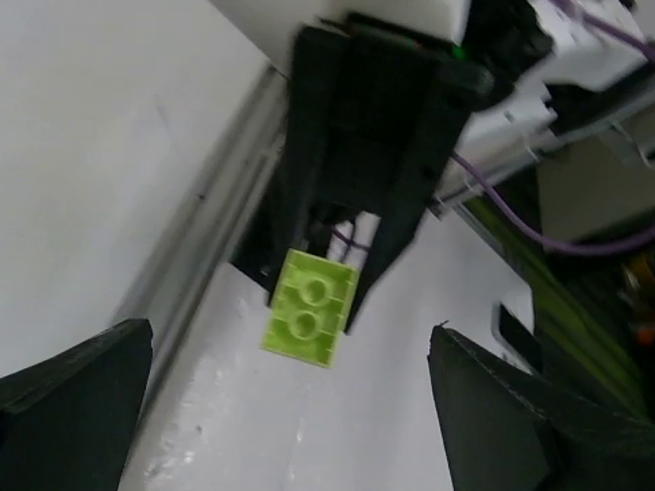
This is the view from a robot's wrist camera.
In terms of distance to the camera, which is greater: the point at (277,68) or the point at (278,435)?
point at (277,68)
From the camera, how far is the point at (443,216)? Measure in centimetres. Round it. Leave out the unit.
94
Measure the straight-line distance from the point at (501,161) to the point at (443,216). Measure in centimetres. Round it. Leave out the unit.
16
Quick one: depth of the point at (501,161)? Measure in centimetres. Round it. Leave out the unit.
81
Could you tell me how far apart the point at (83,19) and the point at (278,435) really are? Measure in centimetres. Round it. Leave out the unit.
48
